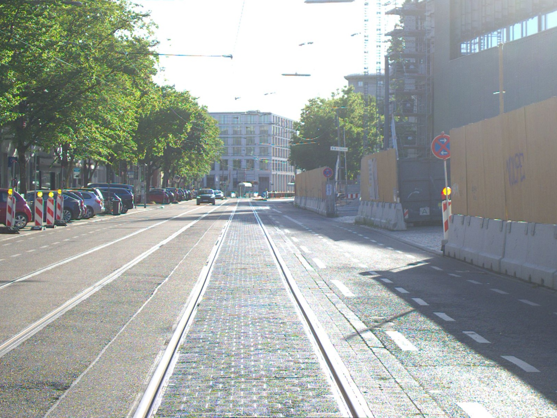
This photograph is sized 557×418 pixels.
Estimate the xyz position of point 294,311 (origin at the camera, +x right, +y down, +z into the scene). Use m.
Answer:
(0.20, 1.28, 15.01)

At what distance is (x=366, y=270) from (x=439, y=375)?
13019 mm

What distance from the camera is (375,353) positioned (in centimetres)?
1111

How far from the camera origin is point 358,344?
38.8 feet

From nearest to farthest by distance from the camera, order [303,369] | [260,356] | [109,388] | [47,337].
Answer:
1. [109,388]
2. [303,369]
3. [260,356]
4. [47,337]

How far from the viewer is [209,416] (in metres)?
8.00

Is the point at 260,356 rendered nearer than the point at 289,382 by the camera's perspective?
No

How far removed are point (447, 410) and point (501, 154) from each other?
16.0m

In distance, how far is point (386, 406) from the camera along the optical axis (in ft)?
27.6

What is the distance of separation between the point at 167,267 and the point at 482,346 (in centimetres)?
1171

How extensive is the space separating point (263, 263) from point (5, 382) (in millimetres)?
15267

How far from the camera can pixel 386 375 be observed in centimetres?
982

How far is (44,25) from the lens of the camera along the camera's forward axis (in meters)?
40.1

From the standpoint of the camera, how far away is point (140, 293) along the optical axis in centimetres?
1721

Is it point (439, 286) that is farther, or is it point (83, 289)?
point (439, 286)

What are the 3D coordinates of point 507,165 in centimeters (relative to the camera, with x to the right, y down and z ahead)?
(450, -84, 2351)

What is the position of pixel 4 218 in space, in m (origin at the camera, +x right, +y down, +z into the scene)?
(-8.79, 0.31, 38.25)

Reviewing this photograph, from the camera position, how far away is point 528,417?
8.04 meters

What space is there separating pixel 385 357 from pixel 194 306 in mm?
5263

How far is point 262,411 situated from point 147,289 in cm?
987

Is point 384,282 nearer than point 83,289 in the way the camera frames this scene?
No

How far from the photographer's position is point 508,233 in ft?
76.7

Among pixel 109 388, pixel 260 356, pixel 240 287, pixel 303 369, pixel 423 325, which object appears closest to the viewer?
pixel 109 388
